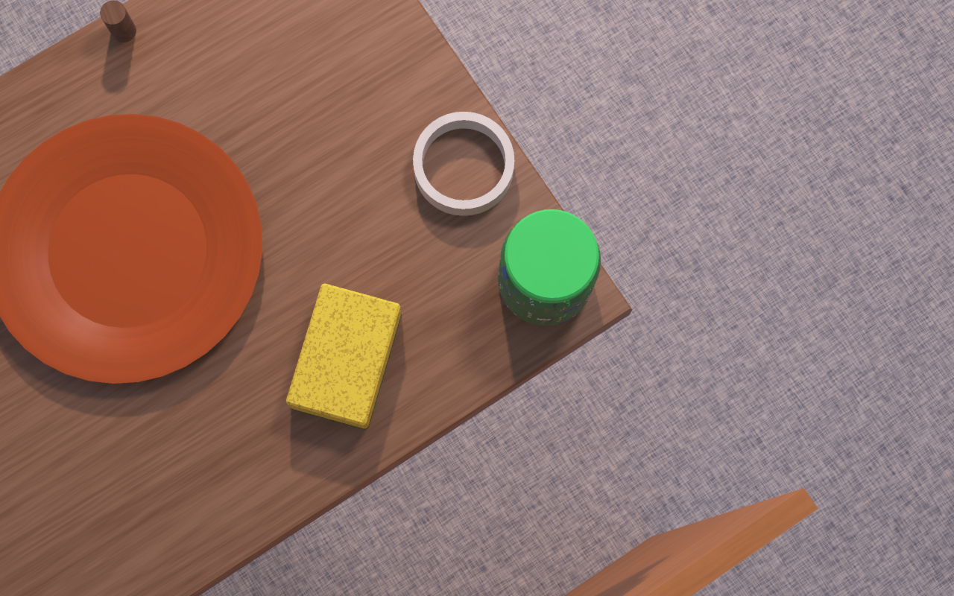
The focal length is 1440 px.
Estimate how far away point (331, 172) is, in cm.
132.7
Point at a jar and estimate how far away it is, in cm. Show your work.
Position in the image: (548, 267)
Opposite edges: (499, 261), (598, 273)
Size in the image = sqrt((598 - 499)^2 + (273 - 261)^2) = 100 px
True size ≈ 8.4 cm
Depth = focal length * true size / size in the image = 1440 * 8.4 / 100 = 121.0 cm
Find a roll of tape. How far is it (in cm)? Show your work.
Position in the image: (461, 123)
Opposite edges: (463, 112), (463, 215)
Size in the image = 215 - 112 = 103 px
True size ≈ 9.7 cm
Depth = focal length * true size / size in the image = 1440 * 9.7 / 103 = 135.6 cm
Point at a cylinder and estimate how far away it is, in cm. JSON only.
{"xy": [118, 21], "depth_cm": 130.8}
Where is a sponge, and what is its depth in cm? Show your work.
Position in the image: (344, 356)
Opposite edges: (326, 418), (362, 294)
Size in the image = sqrt((362 - 326)^2 + (418 - 294)^2) = 129 px
True size ≈ 11.4 cm
Depth = focal length * true size / size in the image = 1440 * 11.4 / 129 = 127.3 cm
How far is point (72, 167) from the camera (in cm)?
131.4
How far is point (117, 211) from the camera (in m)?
1.313
